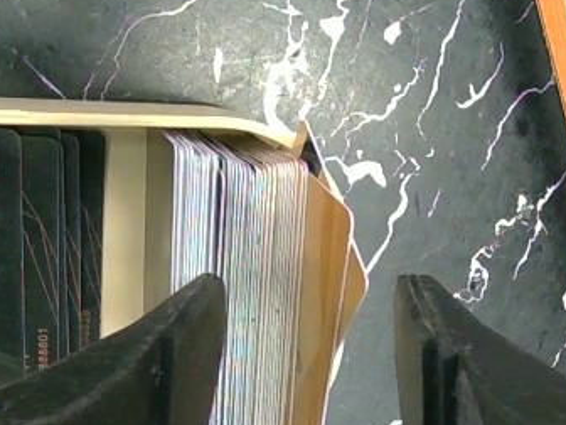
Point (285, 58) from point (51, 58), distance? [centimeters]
Roughly 7.0 centimetres.
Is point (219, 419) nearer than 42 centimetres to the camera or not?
Yes
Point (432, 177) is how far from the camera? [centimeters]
It's 23.7 centimetres away.
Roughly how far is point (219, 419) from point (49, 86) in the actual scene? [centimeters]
Close to 10.7 centimetres.
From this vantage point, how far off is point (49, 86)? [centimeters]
Close to 19.9 centimetres.
